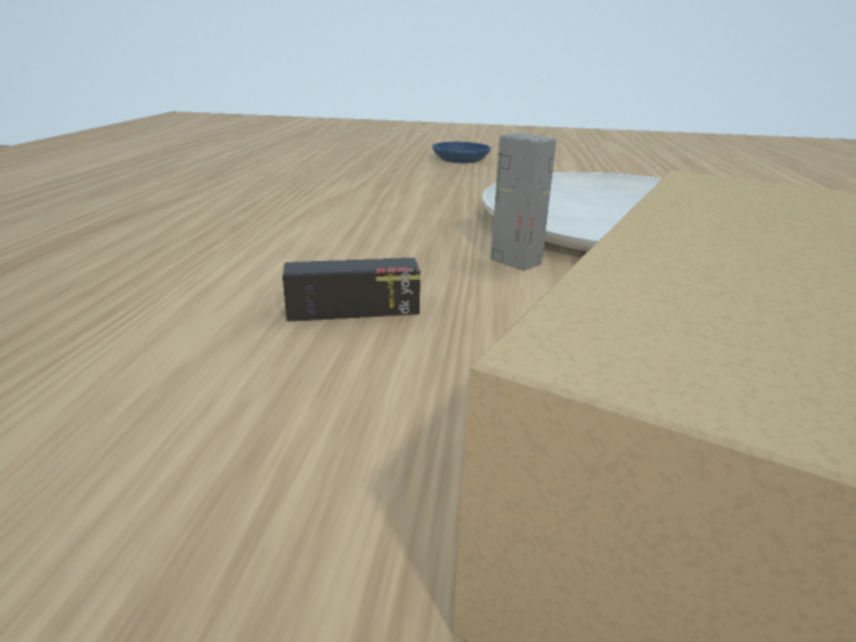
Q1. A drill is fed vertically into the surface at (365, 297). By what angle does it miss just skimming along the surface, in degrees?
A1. 0

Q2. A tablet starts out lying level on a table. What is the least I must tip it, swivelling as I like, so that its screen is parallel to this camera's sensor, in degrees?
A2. 64

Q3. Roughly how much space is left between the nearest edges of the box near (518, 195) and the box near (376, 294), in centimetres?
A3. 6.9

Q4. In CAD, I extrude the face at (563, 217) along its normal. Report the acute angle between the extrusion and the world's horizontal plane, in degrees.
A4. 90

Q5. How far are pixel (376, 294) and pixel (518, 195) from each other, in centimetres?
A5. 9.8

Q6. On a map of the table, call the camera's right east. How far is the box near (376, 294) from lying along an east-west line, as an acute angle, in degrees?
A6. 10

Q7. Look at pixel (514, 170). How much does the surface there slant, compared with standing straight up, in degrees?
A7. 0

